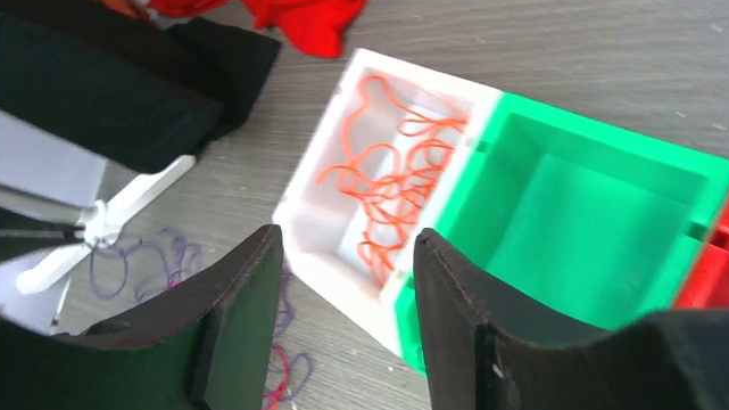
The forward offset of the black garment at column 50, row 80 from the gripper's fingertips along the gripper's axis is 7 in.
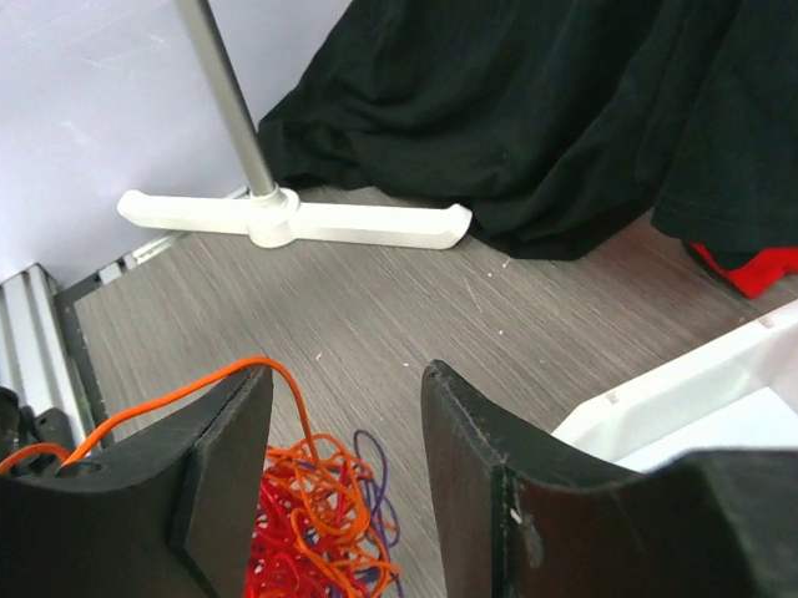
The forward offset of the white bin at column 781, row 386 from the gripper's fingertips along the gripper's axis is 3 in.
